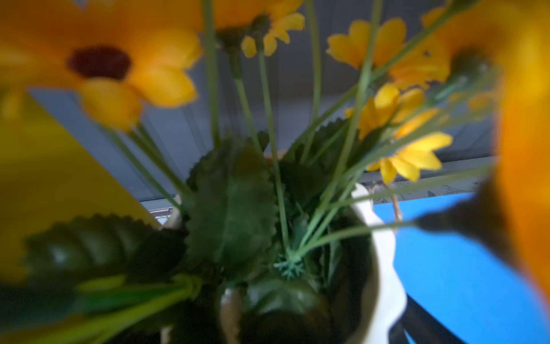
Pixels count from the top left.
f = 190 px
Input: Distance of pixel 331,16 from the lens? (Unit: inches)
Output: 7in
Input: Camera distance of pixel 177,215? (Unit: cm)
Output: 9cm
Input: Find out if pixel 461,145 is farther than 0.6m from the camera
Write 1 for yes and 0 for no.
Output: 0
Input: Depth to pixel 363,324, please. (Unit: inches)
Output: 3in
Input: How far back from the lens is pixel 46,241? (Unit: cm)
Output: 7cm
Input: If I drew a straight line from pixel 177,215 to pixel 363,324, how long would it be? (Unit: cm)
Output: 8cm
